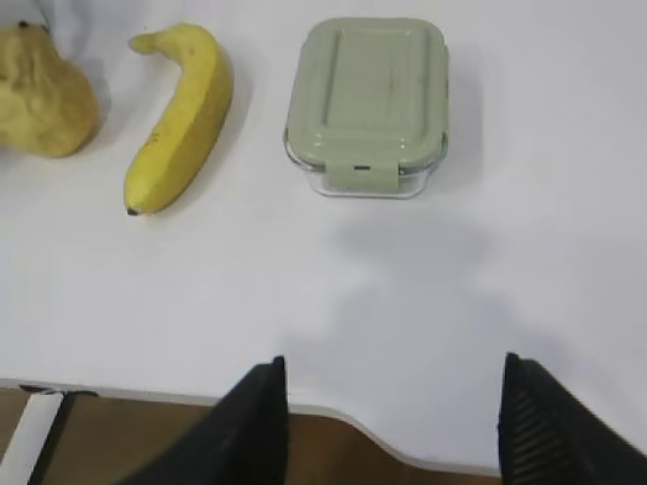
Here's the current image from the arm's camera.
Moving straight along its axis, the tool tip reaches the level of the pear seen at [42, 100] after 334 mm.
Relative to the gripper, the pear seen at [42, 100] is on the left.
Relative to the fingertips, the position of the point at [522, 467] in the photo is lower.
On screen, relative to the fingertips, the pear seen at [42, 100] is higher.
